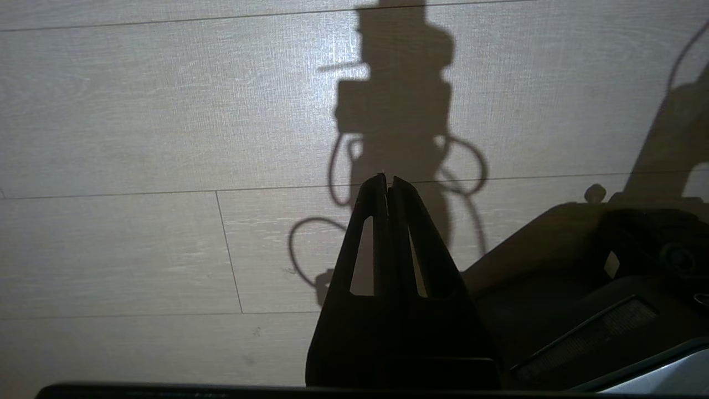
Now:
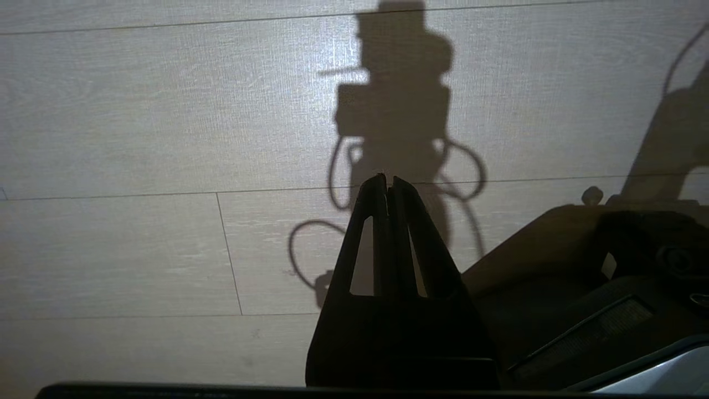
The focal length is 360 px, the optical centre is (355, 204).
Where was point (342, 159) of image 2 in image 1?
[342, 157]
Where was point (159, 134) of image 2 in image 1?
[157, 132]
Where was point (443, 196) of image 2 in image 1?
[445, 193]
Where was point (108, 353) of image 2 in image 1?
[108, 351]
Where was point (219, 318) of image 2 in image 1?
[219, 316]
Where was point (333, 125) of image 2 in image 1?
[333, 122]
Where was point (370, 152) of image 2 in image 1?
[371, 149]
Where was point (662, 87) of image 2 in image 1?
[666, 84]
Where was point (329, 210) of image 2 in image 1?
[329, 208]
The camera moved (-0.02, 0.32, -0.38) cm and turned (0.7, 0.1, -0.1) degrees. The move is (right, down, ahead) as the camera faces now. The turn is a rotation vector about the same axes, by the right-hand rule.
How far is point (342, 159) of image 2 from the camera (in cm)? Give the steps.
Match in image 1: (342, 157)
Lens distortion: small
With the camera's turn undone = (342, 157) rotated by (-0.7, -0.1, 0.1) degrees = (341, 161)
Disparity in y = 161 - 159 = 2 px, too small to triangulate
Depth by eye: about 44.8 cm
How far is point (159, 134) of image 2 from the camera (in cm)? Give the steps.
Match in image 1: (157, 132)
Lens distortion: small
With the camera's turn undone = (157, 132) rotated by (-0.7, -0.1, 0.1) degrees = (157, 136)
Disparity in x = 157 - 159 = -2 px, too small to triangulate
Depth by eye: about 44.2 cm
